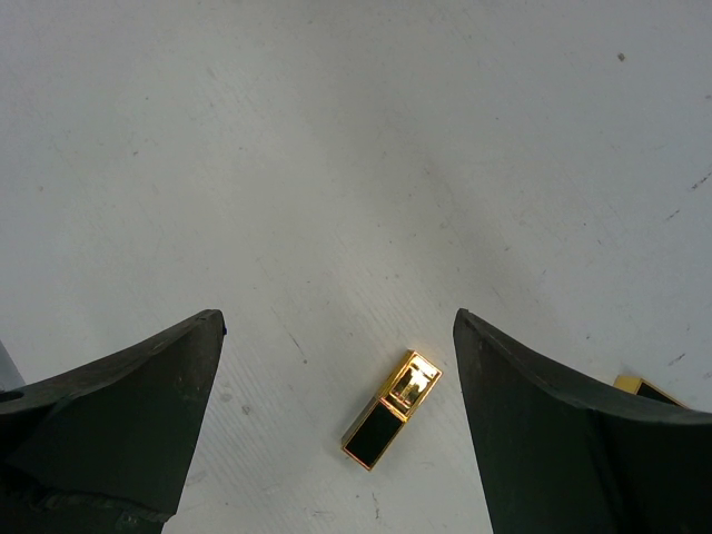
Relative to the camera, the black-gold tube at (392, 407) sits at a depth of 10.4 inches.
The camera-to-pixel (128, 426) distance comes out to 3.5 inches.
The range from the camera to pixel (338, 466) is 10.9 inches.
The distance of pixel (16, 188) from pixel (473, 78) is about 13.0 inches.
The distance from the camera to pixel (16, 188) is 11.4 inches.
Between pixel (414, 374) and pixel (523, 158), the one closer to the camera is pixel (414, 374).
